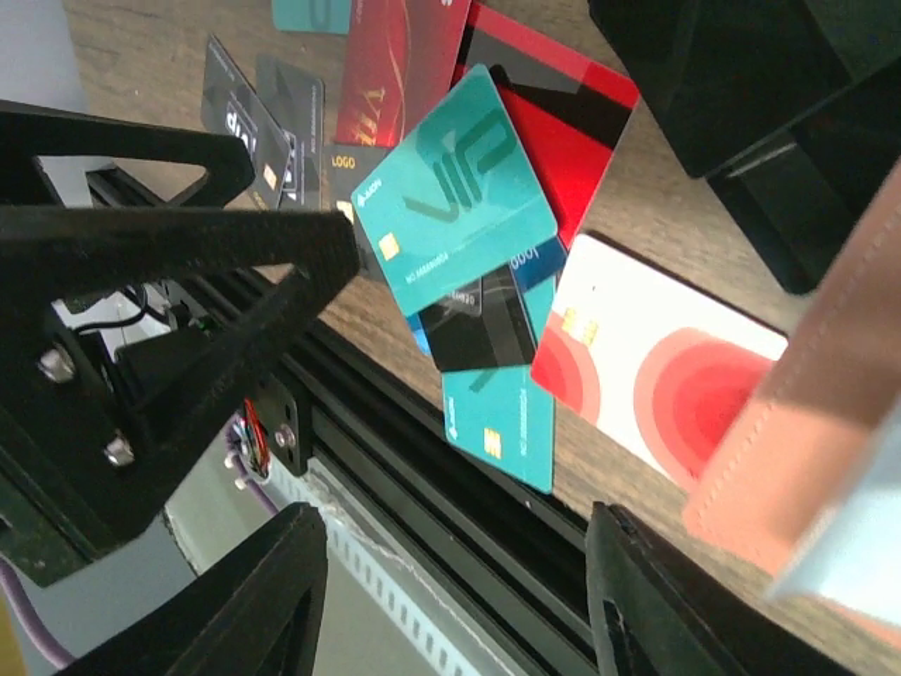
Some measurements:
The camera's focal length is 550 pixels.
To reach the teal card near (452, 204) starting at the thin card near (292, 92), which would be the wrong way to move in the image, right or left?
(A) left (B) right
A
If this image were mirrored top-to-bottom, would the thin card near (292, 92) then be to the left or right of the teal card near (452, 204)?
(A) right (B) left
B
